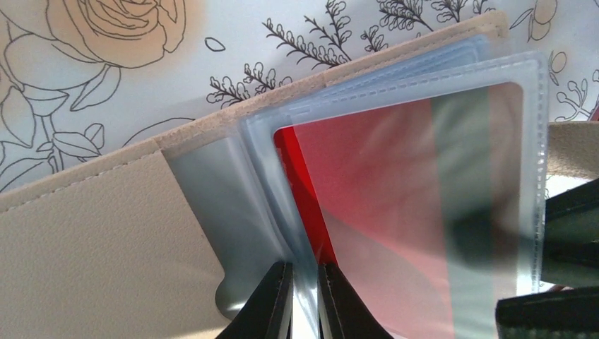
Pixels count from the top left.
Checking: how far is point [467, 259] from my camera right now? About 0.09 metres.
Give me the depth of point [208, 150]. Looks like 0.08 metres.
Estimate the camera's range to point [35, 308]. It's 0.07 metres away.
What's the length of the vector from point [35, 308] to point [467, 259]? Around 0.12 metres, point to point.
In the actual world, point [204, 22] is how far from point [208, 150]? Around 0.03 metres.
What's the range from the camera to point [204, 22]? I'd estimate 0.07 metres.
